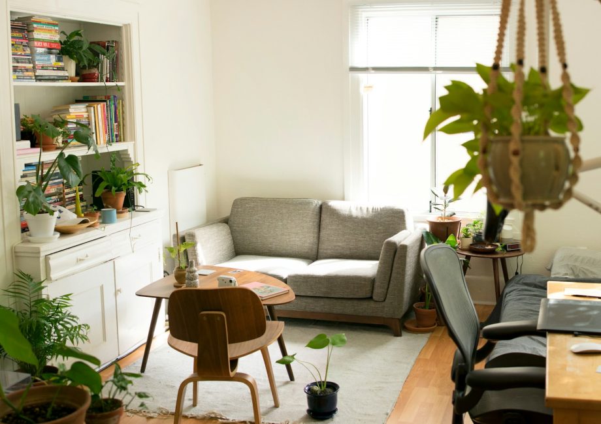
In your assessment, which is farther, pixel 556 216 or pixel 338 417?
pixel 556 216

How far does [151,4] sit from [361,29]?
167 centimetres

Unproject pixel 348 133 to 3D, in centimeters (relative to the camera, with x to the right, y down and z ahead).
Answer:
(40, -65, 598)

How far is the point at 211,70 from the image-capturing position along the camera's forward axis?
6324 millimetres

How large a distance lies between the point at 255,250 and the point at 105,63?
1.94 meters

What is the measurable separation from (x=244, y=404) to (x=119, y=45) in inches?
103

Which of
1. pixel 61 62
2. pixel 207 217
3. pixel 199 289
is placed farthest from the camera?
pixel 207 217

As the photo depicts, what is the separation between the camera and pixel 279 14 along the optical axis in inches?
239

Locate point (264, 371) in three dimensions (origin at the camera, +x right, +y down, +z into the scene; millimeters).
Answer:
(-222, 977, 4434)

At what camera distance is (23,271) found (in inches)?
156

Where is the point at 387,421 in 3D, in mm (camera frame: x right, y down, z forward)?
(448, 1080, 3729)

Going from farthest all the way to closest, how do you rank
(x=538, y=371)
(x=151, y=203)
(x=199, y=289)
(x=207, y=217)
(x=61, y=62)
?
1. (x=207, y=217)
2. (x=151, y=203)
3. (x=61, y=62)
4. (x=199, y=289)
5. (x=538, y=371)

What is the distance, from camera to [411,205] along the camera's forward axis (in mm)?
6055

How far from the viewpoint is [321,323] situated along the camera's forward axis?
5.36 meters

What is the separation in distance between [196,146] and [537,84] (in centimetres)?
515

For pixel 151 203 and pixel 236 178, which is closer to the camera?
pixel 151 203

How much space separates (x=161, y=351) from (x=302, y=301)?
1055mm

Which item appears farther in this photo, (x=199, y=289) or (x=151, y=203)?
(x=151, y=203)

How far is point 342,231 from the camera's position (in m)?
5.71

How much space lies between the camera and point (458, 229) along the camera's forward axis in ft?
17.8

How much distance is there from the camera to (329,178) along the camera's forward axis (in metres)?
6.09

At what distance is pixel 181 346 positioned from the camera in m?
3.56

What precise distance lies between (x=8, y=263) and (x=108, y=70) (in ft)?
5.33
